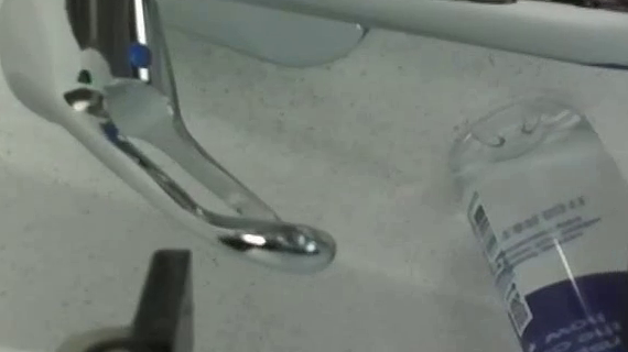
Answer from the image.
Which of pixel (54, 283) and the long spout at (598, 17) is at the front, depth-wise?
The long spout at (598, 17), I think.
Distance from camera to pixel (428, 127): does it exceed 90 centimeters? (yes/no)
No
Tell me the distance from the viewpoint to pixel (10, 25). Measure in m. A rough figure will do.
0.22 meters.
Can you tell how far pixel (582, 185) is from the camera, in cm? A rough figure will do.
Roughly 40 centimeters from the viewpoint.
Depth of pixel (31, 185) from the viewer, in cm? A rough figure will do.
It's about 37 centimeters away.
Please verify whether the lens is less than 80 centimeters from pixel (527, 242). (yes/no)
Yes
